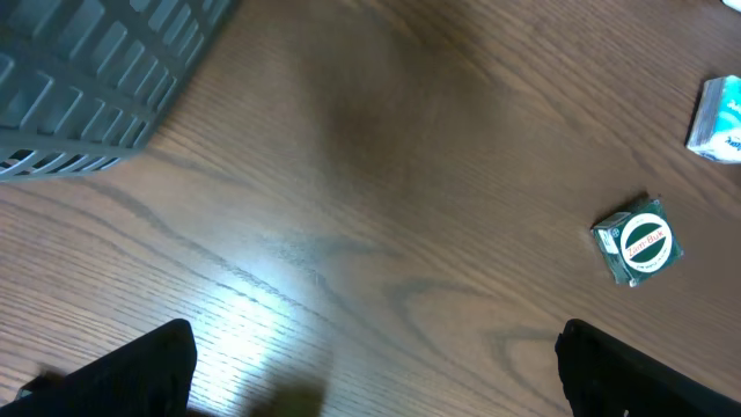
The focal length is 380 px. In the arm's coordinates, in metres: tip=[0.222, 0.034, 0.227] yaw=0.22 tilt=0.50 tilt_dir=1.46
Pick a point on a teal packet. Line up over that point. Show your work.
Teal packet: at (713, 143)
Spot straight below the gripper: (324, 250)
Offset right in the picture ~ 0.368 m
Offset up in the picture ~ 0.105 m
Picture right, in the arm's axes = (cos(yaw), sin(yaw)) = (cos(0.22), sin(0.22)) = (0.976, 0.218)
Picture up, in the arm's axes = (-sin(yaw), cos(yaw)) = (-0.218, 0.976)
Move = offset right * picture right + offset up * picture up = 0.368 * (0.976, 0.218) + 0.105 * (-0.218, 0.976) = (0.336, 0.183) m
Goal = tip + move = (0.222, 0.034) + (0.336, 0.183) = (0.558, 0.217) m
Distance to move = sqrt(0.336**2 + 0.183**2) = 0.383 m
Lined up before moving (within 0.02 m)? 0.383 >= 0.02, so no
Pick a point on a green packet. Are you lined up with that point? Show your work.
Green packet: at (633, 235)
Spot straight below the gripper: (324, 250)
Offset right in the picture ~ 0.286 m
Offset up in the picture ~ 0.016 m
Picture right, in the arm's axes = (cos(yaw), sin(yaw)) = (cos(0.22), sin(0.22)) = (0.976, 0.218)
Picture up, in the arm's axes = (-sin(yaw), cos(yaw)) = (-0.218, 0.976)
Move = offset right * picture right + offset up * picture up = 0.286 * (0.976, 0.218) + 0.016 * (-0.218, 0.976) = (0.276, 0.078) m
Goal = tip + move = (0.222, 0.034) + (0.276, 0.078) = (0.498, 0.112) m
Distance to move = sqrt(0.276**2 + 0.078**2) = 0.287 m
Lined up (within 0.02 m)? 0.287 >= 0.02, so no
